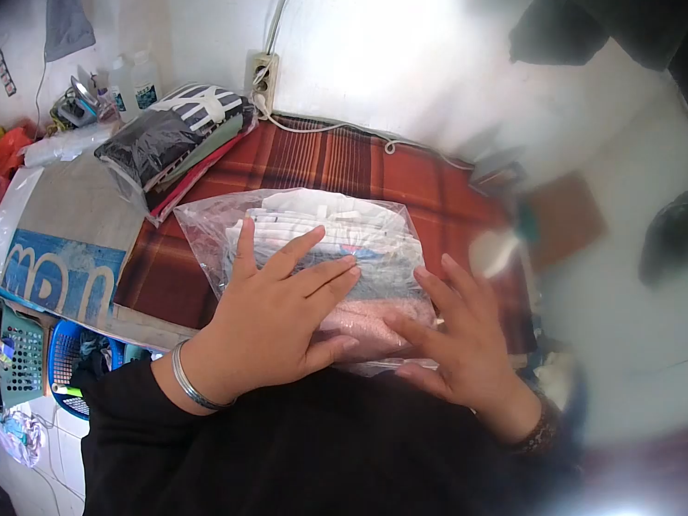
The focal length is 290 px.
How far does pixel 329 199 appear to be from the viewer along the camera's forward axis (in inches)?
12.92

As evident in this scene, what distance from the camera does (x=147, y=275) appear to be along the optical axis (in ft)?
1.577

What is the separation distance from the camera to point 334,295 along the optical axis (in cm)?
24.6

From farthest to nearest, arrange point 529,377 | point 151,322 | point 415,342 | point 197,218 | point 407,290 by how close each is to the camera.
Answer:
point 529,377 → point 151,322 → point 407,290 → point 415,342 → point 197,218

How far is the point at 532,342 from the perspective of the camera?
0.619m

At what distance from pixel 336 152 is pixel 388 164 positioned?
0.478ft

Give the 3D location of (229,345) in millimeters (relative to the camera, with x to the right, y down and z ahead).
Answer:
(-88, 66, 198)

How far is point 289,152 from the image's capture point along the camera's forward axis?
687mm

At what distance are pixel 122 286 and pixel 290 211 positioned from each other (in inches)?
17.78

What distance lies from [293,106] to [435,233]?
531 mm

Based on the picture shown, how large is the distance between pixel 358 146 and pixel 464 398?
2.262 feet

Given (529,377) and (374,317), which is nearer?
(374,317)

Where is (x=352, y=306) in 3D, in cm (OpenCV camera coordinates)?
(0.8, 4.5, 26.2)

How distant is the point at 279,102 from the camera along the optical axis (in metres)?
0.721

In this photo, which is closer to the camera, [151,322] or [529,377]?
[151,322]

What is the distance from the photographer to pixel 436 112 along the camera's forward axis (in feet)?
2.342

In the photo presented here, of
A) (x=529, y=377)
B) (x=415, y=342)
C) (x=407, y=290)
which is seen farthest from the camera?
(x=529, y=377)

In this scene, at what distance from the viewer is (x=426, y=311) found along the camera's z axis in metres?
0.265

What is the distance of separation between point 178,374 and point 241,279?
0.098 m

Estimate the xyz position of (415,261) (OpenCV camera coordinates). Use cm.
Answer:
(7.4, 0.3, 29.0)

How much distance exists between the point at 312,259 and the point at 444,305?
0.130 metres

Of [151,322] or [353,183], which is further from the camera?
[353,183]

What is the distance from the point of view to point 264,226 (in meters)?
0.282
